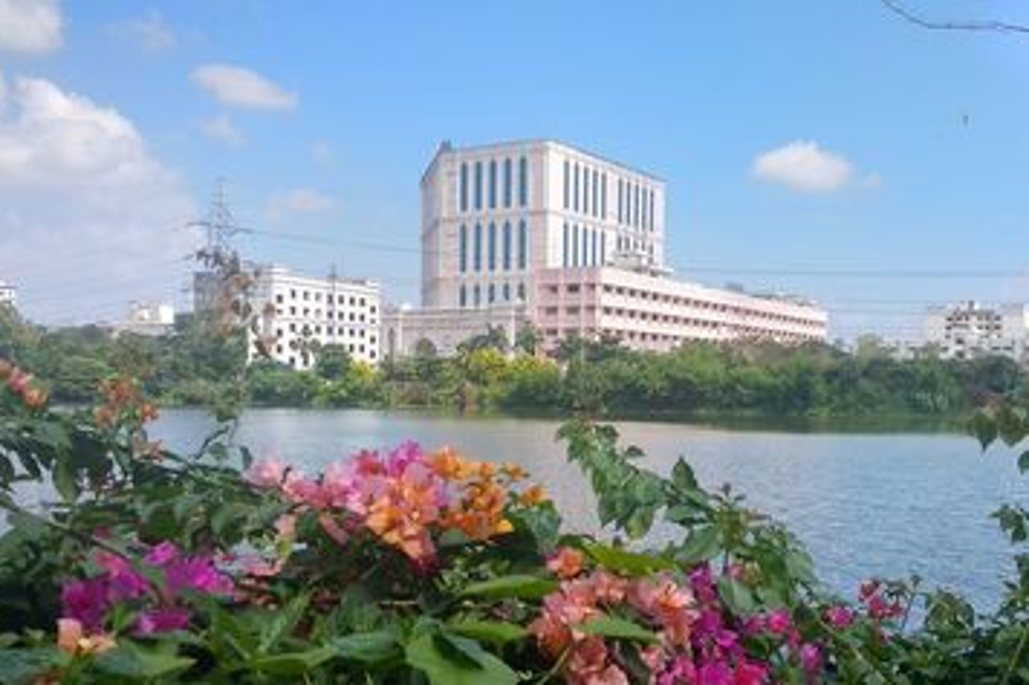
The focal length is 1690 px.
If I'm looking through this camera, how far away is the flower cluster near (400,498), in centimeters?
Looks like 115.0 cm.
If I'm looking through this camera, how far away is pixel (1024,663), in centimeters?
Looks like 140.3 cm.
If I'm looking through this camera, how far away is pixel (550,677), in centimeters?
Looks like 112.9 cm.
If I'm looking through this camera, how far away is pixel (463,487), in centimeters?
Looks like 117.9 cm.
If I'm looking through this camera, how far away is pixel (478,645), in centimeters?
Looks like 109.9 cm.
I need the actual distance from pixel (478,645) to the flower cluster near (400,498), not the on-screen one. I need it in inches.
4.8 in
